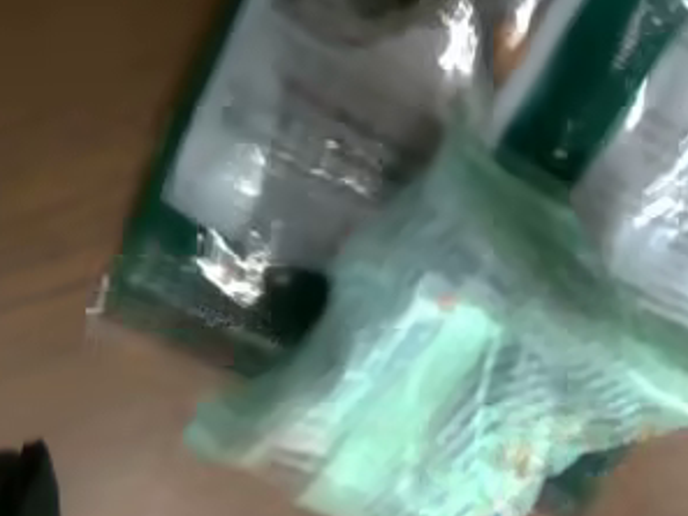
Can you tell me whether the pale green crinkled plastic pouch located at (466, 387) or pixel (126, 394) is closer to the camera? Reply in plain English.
The pale green crinkled plastic pouch located at (466, 387) is nearer.
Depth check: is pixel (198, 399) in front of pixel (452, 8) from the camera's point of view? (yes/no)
No
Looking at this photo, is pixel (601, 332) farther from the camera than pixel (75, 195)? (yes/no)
No
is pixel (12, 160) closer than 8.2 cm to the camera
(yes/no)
No
